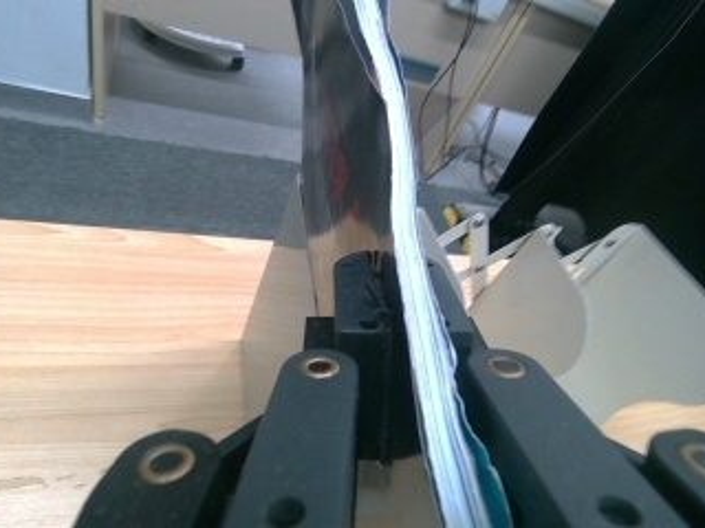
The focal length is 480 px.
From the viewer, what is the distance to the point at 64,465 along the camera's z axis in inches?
11.01

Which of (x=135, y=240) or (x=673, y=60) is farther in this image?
(x=673, y=60)

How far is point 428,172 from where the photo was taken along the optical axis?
191.0 cm

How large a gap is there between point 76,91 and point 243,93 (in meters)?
0.622

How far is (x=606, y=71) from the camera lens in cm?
138.4

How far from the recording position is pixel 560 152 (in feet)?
4.895

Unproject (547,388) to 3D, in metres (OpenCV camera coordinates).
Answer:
(0.027, 0.018, 0.068)

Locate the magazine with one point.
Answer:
(384,199)

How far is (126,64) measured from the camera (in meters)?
1.660

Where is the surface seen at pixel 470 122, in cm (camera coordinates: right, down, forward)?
(49.2, -59.7, 202.5)

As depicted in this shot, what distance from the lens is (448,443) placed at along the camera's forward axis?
6.7 centimetres

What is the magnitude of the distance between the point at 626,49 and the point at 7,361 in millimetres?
1566

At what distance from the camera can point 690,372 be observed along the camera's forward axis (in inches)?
14.06

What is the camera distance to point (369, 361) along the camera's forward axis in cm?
8.0

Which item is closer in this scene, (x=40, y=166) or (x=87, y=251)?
(x=87, y=251)

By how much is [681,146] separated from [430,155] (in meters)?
0.800

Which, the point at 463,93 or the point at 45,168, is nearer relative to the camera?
the point at 45,168

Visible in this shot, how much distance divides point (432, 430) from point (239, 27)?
4.892 feet
